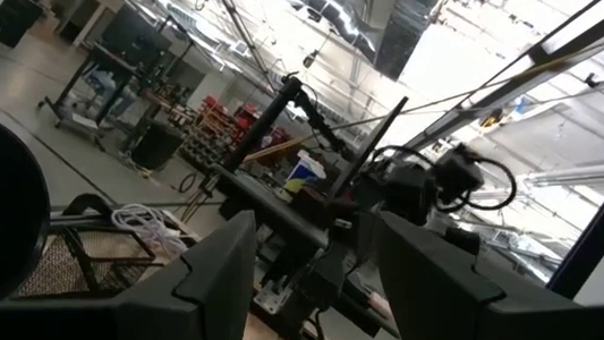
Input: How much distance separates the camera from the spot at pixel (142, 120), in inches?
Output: 159.4
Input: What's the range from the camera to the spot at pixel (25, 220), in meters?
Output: 0.226
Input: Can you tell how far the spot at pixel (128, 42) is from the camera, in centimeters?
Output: 386.3
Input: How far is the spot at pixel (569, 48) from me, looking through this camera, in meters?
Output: 2.010
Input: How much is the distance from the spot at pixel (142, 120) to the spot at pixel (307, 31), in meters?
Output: 2.312
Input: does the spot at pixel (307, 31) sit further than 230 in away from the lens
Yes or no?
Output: No
